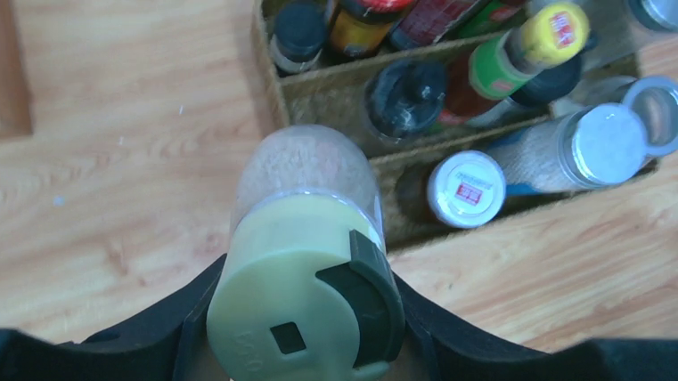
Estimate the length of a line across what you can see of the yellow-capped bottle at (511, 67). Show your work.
Actual size ≈ 3.5 cm
Endpoints: (494, 39), (522, 84)
Apparent size = sqrt((522 - 494)^2 + (84 - 39)^2) = 53 px
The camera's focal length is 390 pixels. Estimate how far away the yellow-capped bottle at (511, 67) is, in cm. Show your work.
Depth = focal length * actual size / apparent size = 390 * 3.5 / 53 = 25.8 cm
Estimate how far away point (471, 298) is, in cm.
41.5
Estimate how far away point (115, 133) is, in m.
0.37
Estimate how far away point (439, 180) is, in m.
0.31
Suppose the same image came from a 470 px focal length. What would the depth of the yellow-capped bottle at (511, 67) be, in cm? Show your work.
Depth = focal length * actual size / apparent size = 470 * 3.5 / 53 = 31.0 cm
